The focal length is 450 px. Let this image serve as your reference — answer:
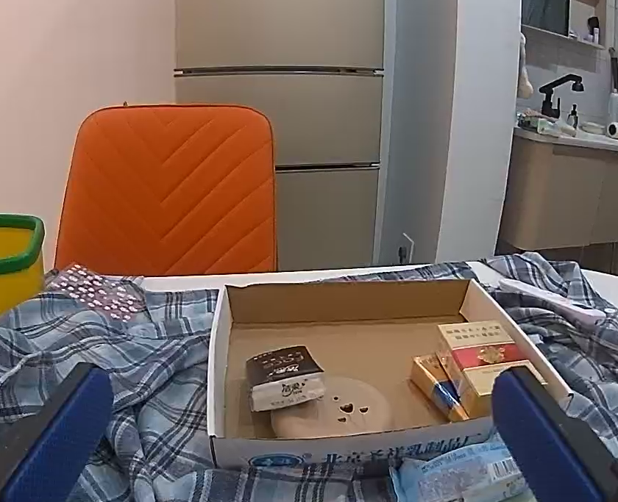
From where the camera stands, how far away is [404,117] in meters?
1.548

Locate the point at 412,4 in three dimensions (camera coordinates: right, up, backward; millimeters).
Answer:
(365, 856, -1377)

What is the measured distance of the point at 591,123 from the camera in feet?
5.895

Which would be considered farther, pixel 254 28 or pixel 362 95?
pixel 362 95

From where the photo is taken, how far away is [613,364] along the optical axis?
337mm

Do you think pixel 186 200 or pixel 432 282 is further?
pixel 186 200

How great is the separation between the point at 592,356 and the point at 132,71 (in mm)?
1527

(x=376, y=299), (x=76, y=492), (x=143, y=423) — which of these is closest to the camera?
(x=76, y=492)

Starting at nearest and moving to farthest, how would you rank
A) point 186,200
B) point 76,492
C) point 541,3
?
1. point 76,492
2. point 186,200
3. point 541,3

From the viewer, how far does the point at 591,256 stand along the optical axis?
2044mm

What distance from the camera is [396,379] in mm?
346

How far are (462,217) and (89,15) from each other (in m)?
1.428

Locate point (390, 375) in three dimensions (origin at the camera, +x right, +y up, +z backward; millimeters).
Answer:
(66, -100, -352)

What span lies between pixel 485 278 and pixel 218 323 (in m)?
0.349

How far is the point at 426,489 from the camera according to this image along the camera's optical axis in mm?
215

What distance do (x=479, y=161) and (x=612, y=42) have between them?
4.193ft

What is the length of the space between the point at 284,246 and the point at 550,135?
3.081 ft

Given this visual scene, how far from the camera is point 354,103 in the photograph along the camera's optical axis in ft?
3.588

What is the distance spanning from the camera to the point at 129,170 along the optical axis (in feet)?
2.183

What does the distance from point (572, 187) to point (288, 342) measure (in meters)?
1.433

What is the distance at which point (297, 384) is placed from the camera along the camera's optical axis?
0.279 metres

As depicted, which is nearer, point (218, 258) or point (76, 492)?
point (76, 492)

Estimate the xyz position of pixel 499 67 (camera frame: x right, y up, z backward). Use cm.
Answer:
(58.1, 55.0, -120.6)
